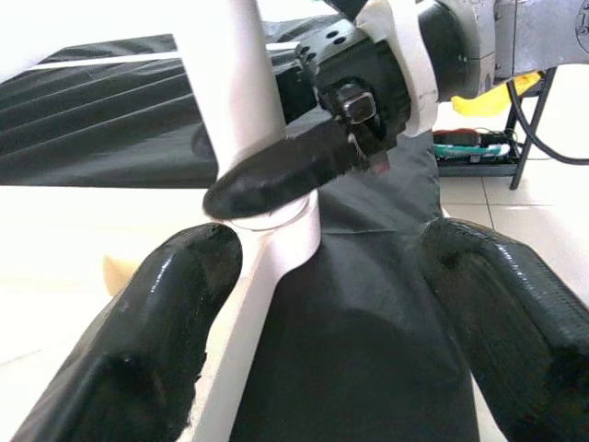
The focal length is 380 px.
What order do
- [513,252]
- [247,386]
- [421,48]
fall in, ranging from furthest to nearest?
[247,386] → [421,48] → [513,252]

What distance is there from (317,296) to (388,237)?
0.296 feet

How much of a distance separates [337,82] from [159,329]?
0.13m

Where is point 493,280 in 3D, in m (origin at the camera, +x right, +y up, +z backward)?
(0.036, -0.011, -0.069)

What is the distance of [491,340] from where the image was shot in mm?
68

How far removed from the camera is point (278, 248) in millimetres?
290

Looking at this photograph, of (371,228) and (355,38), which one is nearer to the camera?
(355,38)

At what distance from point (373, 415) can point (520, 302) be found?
200 mm

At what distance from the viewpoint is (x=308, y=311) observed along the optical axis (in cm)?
29.3

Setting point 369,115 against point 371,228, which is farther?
point 371,228

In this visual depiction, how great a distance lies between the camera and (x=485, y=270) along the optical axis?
71 mm

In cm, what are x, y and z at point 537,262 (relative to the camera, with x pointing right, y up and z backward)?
(4.4, -0.8, -6.9)

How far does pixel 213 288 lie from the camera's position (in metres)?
0.08

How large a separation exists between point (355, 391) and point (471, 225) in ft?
0.64

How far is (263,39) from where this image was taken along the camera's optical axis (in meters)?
0.18

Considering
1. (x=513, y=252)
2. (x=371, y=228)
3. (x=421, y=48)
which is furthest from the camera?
(x=371, y=228)

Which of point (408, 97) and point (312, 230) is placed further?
point (312, 230)

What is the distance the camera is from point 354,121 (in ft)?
0.51

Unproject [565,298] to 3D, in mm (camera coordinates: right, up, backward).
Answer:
(43, -13, -60)

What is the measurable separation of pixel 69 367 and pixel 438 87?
0.535 feet

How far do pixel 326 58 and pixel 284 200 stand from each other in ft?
0.21

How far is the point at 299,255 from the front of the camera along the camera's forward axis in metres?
0.31

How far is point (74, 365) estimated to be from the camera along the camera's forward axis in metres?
0.06
